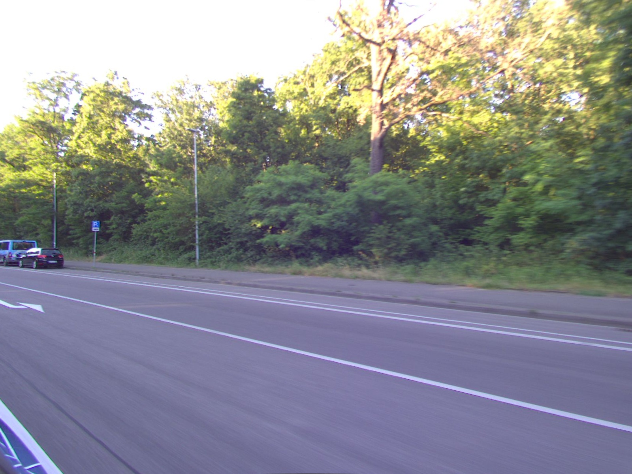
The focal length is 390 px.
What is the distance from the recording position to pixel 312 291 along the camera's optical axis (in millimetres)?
13983

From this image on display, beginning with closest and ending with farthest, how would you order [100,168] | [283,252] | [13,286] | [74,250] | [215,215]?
[13,286] → [283,252] → [215,215] → [100,168] → [74,250]

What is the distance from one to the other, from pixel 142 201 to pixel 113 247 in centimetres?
849

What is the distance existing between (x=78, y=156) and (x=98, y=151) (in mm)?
4473

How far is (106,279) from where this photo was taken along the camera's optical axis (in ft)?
64.3

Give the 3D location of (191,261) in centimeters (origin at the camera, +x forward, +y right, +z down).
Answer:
(2627, -832, 161)

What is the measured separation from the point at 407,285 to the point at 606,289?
585 cm

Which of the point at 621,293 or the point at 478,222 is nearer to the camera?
the point at 621,293

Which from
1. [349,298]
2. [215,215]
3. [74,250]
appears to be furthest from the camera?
[74,250]

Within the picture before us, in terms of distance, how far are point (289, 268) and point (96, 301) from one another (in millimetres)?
9864

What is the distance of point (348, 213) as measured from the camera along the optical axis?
17.8 metres

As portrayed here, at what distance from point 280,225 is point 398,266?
8.32 meters

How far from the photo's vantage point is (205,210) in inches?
1034

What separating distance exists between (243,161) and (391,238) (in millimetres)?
18781

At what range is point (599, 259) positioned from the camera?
13.9 m

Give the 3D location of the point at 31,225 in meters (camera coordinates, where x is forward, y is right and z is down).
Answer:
(47.25, -34.38, -1.37)

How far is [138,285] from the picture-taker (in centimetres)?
1619

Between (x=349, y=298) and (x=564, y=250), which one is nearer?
(x=349, y=298)

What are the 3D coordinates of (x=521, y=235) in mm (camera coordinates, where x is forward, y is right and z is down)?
(16400, 8508, -51)

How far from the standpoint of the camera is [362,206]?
17651 millimetres

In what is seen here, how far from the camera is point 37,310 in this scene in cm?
914

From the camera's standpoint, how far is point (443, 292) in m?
12.8

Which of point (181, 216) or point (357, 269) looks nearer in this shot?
point (357, 269)
